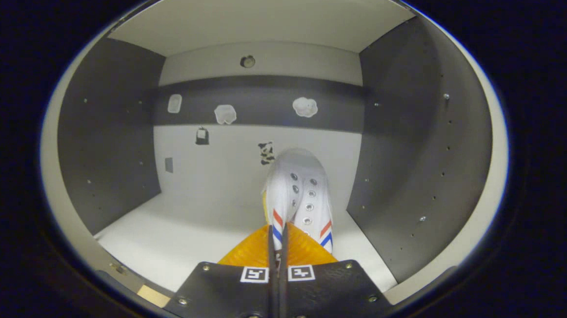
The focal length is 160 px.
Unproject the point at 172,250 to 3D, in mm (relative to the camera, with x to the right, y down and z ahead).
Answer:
(-161, 154, 147)

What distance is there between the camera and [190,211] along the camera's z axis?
273mm

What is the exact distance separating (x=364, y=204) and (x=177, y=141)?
44.5cm

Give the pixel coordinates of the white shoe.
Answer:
(299, 194)

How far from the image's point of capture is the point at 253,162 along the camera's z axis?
322 mm

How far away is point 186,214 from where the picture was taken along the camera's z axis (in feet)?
0.851

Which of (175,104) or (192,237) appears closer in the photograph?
(192,237)

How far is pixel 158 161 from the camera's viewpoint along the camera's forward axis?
312 millimetres

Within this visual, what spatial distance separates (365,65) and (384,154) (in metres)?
0.230

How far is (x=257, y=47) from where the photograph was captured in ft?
0.863

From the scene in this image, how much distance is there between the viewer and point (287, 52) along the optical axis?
269mm

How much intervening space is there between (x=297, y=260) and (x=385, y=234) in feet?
0.705

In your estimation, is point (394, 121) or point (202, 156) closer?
point (394, 121)

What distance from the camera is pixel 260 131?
30.8 centimetres

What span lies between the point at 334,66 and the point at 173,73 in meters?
0.387

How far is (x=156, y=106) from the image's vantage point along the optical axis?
280 mm

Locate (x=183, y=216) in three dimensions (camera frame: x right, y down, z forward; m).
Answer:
(-0.199, 0.132, 0.248)
